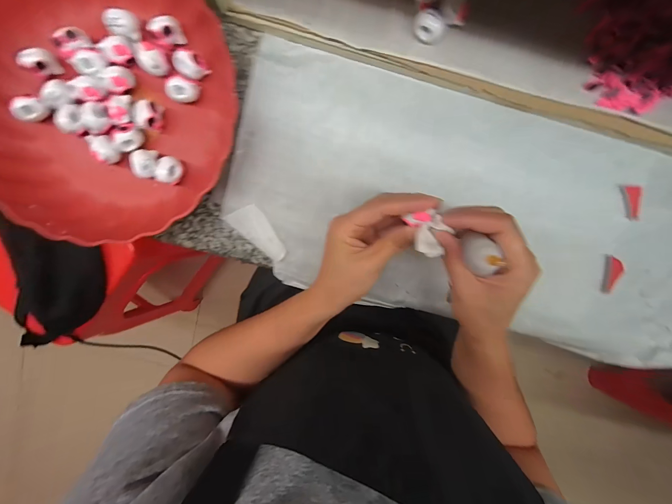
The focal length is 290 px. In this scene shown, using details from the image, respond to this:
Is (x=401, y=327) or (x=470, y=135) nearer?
(x=470, y=135)

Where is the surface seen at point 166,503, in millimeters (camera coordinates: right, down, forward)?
(-93, 138, 159)

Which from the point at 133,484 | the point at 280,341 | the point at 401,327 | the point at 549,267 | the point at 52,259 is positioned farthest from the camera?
the point at 52,259

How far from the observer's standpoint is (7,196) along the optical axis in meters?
0.257

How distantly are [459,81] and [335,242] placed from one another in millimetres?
186

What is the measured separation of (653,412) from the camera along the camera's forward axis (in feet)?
3.634

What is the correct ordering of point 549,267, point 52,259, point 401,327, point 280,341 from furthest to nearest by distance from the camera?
point 52,259, point 401,327, point 549,267, point 280,341

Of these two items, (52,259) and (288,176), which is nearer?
(288,176)

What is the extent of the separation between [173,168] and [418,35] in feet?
0.831

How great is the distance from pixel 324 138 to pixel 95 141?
0.214m

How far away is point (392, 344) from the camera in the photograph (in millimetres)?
309

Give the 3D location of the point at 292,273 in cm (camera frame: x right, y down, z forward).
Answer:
(-4.5, 2.2, 30.0)

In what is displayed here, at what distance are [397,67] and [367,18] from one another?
1.95 inches

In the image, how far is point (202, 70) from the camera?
0.267 metres

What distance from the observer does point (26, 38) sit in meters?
0.268

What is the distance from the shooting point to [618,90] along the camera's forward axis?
0.853ft

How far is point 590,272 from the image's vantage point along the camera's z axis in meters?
0.305

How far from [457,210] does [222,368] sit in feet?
0.878

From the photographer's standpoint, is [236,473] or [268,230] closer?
[236,473]

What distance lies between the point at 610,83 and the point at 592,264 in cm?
17.1

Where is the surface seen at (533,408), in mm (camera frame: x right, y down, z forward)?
(1416, 1123, 2075)

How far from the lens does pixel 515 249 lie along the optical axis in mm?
191

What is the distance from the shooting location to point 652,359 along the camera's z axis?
0.313 metres
